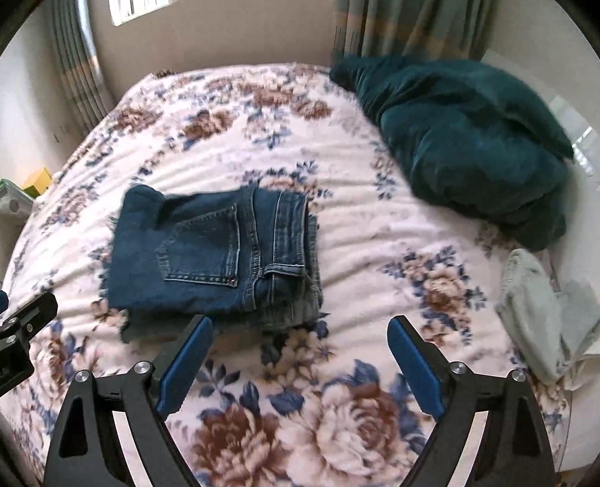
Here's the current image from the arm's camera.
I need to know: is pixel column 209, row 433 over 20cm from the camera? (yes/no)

Yes

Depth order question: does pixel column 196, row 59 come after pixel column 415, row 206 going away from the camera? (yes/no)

Yes

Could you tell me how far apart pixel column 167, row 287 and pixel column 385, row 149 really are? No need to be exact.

63cm

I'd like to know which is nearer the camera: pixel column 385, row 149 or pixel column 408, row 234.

Pixel column 408, row 234

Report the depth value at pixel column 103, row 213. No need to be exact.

42cm

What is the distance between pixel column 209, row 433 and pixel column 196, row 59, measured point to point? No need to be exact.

170cm

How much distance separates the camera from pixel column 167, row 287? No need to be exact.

27cm

